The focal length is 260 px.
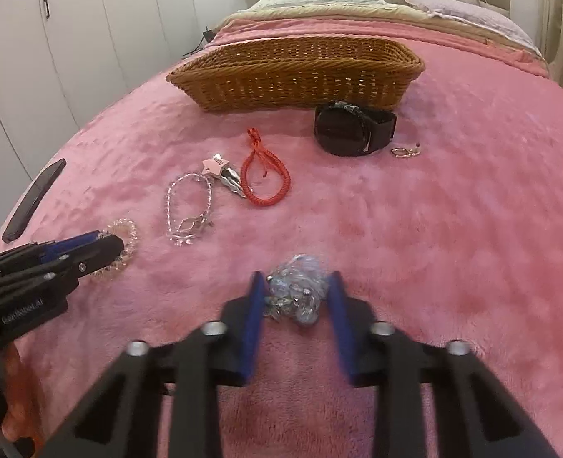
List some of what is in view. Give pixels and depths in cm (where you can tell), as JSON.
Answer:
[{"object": "star hair clip", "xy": [222, 173], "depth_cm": 19.2}, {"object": "red cord bracelet", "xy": [264, 177]}, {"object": "black watch", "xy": [351, 128], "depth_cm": 17.6}, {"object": "wicker basket", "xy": [295, 72], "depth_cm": 20.9}, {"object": "dark phone", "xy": [35, 197]}]

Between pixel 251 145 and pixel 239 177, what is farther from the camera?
pixel 251 145

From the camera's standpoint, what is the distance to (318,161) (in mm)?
188

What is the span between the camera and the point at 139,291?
0.438ft

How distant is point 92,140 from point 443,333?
0.507 metres

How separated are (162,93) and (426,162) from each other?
475mm

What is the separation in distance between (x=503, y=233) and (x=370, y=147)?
0.118 metres

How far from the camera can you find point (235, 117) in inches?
10.32

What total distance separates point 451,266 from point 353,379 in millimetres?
88

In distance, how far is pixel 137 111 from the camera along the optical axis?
1.213 feet

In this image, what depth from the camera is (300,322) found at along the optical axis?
0.361 ft

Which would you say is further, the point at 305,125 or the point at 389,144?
the point at 305,125

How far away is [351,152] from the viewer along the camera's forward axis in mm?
186

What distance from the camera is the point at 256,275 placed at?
0.396ft

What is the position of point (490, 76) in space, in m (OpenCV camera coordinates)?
(0.469, -0.344, 0.357)

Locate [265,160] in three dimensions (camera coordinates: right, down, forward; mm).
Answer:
(-13, -53, 197)

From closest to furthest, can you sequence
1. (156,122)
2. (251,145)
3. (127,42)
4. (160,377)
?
1. (160,377)
2. (251,145)
3. (156,122)
4. (127,42)

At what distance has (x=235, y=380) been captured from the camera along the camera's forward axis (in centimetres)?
7.0
